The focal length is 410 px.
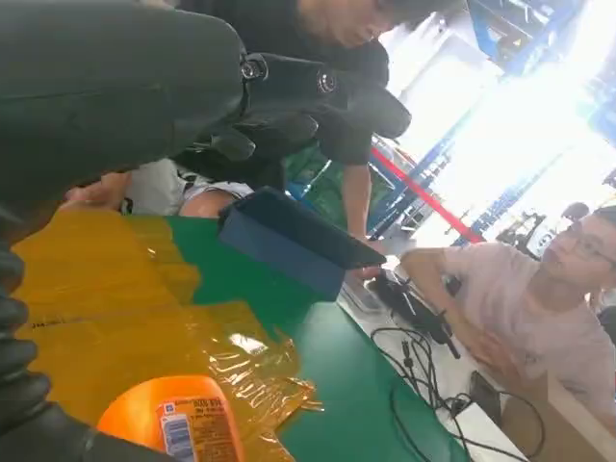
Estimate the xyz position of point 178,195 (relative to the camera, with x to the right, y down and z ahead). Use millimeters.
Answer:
(-293, -79, 939)

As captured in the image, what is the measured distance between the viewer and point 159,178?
0.89 meters

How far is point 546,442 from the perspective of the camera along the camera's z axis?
66.0 cm

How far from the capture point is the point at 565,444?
65.2 cm

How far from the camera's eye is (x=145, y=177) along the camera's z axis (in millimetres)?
874

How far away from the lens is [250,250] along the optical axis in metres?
0.62

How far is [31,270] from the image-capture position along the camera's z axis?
347 millimetres

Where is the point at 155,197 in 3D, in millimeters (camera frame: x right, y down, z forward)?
(-334, -73, 908)

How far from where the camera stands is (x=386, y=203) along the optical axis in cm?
231.0

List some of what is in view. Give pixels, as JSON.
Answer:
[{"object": "bottle", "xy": [175, 420]}]

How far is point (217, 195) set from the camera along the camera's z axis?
791 millimetres
